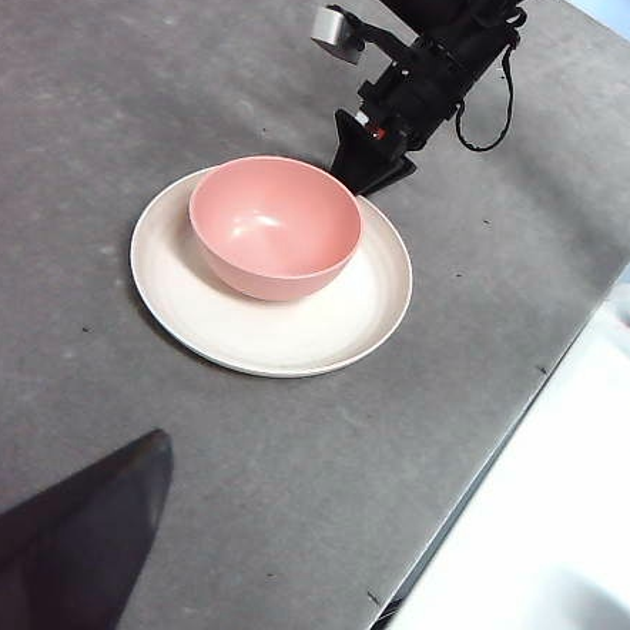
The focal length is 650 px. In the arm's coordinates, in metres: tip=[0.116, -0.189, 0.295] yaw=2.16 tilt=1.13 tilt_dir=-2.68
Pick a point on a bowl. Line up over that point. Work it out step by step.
Bowl: pixel (277, 224)
Where the gripper would land: below the image
Error right in the image ≈ -0.045 m
Error up in the image ≈ 0.326 m
Image right, in the arm's axes = (cos(yaw), sin(yaw)) = (cos(2.16), sin(2.16)) = (-0.556, 0.831)
Image up, in the arm's axes = (-sin(yaw), cos(yaw)) = (-0.831, -0.556)
Move = error right × image right + error up × image up = -0.045 × (-0.556, 0.831) + 0.326 × (-0.831, -0.556) = (-0.246, -0.219) m
New position = tip + move = (0.116, -0.189) + (-0.246, -0.219) = (-0.130, -0.408) m
Length of the move = √((-0.246)² + (-0.219)²) = 0.329 m
Already lined up (within 0.02 m)? 0.329 ≥ 0.02, so no
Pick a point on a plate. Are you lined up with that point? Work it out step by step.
Plate: pixel (318, 334)
Where the gripper would land: below the image
Error right in the image ≈ -0.002 m
Error up in the image ≈ 0.230 m
Image right, in the arm's axes = (cos(yaw), sin(yaw)) = (cos(2.16), sin(2.16)) = (-0.556, 0.831)
Image up, in the arm's axes = (-sin(yaw), cos(yaw)) = (-0.831, -0.556)
Move = error right × image right + error up × image up = -0.002 × (-0.556, 0.831) + 0.230 × (-0.831, -0.556) = (-0.190, -0.130) m
New position = tip + move = (0.116, -0.189) + (-0.190, -0.130) = (-0.074, -0.319) m
Length of the move = √((-0.190)² + (-0.130)²) = 0.230 m
Lined up (within 0.02 m)? 0.230 ≥ 0.02, so no
